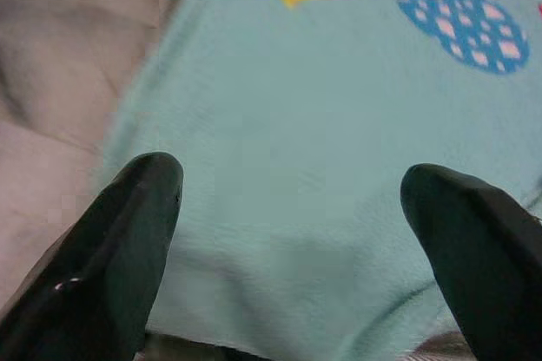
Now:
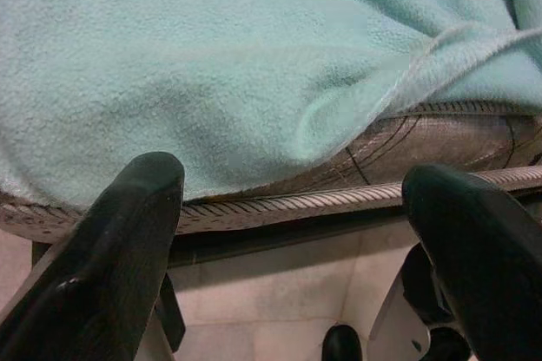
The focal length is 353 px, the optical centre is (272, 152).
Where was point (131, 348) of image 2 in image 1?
on the gripper
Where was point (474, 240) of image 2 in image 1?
on the gripper
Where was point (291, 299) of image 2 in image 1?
out of view
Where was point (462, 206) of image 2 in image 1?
on the gripper
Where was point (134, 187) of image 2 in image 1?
on the gripper
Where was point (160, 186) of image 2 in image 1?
on the gripper
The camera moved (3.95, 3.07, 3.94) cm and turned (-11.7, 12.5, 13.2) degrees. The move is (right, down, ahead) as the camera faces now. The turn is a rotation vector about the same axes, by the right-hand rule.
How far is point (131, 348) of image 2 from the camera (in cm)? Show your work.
Match in image 1: it moves with the camera, so can't triangulate
Depth ~ 7.0 cm
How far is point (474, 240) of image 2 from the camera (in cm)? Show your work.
Match in image 1: it moves with the camera, so can't triangulate
Depth ~ 7.1 cm
